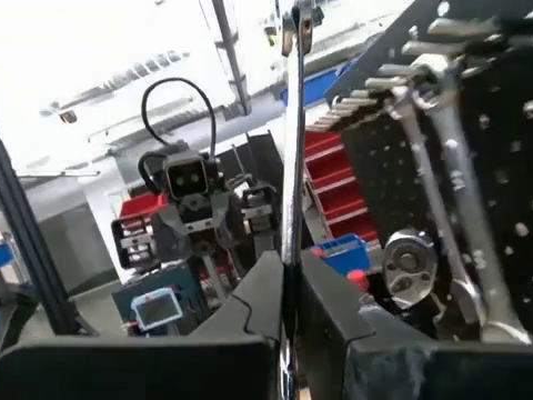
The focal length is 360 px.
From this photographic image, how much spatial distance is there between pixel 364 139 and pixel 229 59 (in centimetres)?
309.7

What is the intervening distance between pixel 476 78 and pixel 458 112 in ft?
0.106

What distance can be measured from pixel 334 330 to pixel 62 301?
68.0cm

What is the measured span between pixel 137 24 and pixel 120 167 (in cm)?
206.9

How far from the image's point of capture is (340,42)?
4112 mm

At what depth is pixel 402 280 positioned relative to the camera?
0.252m

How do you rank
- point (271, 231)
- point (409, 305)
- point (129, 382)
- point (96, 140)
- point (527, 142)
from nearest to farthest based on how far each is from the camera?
point (129, 382)
point (527, 142)
point (409, 305)
point (271, 231)
point (96, 140)

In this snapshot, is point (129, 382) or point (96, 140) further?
point (96, 140)

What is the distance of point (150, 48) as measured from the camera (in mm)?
3370

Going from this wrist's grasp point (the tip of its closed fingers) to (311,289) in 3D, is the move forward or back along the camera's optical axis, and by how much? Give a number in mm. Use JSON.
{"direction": "back", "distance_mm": 29}

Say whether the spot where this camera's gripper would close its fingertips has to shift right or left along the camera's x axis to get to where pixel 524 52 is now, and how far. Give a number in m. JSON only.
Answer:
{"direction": "right", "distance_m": 0.086}

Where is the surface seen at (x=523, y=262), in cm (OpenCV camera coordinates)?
(12.2, 3.0, 17.3)

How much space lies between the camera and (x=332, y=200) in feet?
11.000

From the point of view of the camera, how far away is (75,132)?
4.094 metres

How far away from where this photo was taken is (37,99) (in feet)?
11.745

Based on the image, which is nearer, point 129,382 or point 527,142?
point 129,382

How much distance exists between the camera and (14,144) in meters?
3.867

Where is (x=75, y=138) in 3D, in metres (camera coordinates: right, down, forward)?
(-2.269, -0.734, 4.170)

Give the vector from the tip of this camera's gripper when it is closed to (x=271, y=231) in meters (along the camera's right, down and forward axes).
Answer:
(-0.001, 0.019, 0.321)

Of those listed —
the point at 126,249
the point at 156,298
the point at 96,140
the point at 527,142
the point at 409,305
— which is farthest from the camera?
the point at 96,140

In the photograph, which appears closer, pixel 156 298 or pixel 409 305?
pixel 409 305

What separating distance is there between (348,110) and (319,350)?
0.574 ft

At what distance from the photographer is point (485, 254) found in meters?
0.138

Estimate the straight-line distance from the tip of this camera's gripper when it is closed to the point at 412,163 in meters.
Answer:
0.162

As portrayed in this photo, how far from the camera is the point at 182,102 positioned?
4.142m

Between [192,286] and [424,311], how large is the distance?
91.25 inches

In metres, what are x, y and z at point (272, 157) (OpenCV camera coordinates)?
(0.058, -0.428, 3.605)
